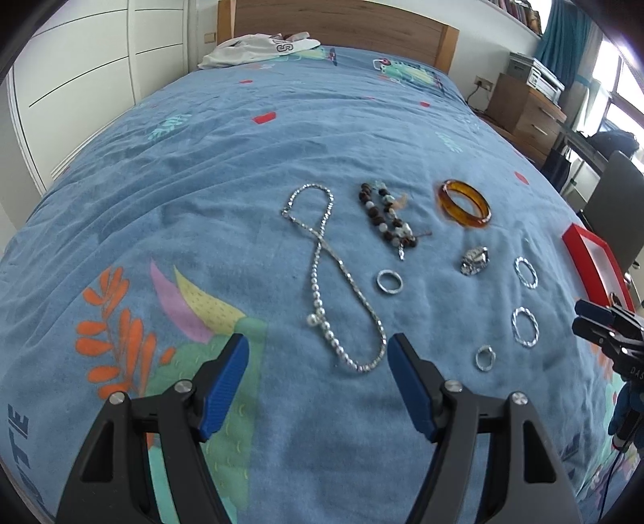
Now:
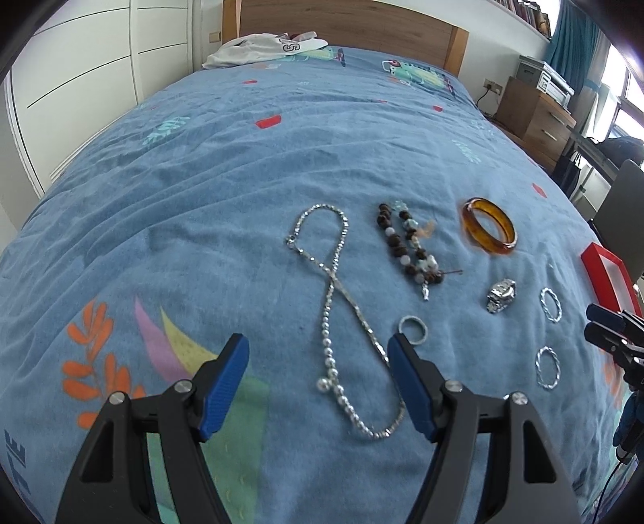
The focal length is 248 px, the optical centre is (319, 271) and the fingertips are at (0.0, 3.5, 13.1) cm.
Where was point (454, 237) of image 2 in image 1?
[429, 211]
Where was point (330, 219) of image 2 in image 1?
[319, 195]
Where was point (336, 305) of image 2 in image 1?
[323, 260]
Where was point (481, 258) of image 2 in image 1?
[454, 229]
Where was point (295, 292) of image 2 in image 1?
[289, 250]
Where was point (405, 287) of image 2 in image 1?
[383, 249]
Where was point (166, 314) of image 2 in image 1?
[179, 270]
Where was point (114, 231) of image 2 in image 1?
[129, 210]
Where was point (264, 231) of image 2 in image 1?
[263, 205]
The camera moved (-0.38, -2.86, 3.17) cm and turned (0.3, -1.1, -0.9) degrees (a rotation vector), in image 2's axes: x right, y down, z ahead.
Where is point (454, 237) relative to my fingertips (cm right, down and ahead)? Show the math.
Same point in image 1: (429, 211)
Lens distortion: too large to triangulate
Depth by eye ≈ 20.3 cm
Right of the camera ≈ 12.5 cm
Down from the camera ≈ -3.1 cm
From the fingertips = (right, down, depth) − fingertips = (12.5, -3.1, 20.3) − (0.0, 3.5, 13.1) = (12.5, -6.6, 7.2) cm
Is that point where the fingertips would close? no
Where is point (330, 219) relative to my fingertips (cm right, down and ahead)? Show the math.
Same point in image 1: (319, 195)
Lens distortion: small
Corrected for the turn = (319, 195) rotated by (-0.3, 1.1, 0.9) degrees = (325, 196)
Shift in y = 196 − 219 = -23 px
Pixels from centre = 196 − 271 = -75 px
Depth = (focal length × move down − pixels from centre × move ahead) / shift = (248 × (-2.86) − (-75) × 3.17) / (-23) = (-709.28 − (-237.75)) / (-23) = -471.53 / (-23) = 20.5 cm
Right of the camera = (x − centre x) × depth / focal length = (330 − 319) × 20.5 / 248 = 0.9 cm
Down from the camera = (y − centre y) × depth / focal length = (219 − 271) × 20.5 / 248 = -4.3 cm
From the fingertips = (right, down, depth) − fingertips = (0.9, -4.3, 20.5) − (0.0, 3.5, 13.1) = (0.9, -7.8, 7.4) cm
Is that point where the fingertips would close? no
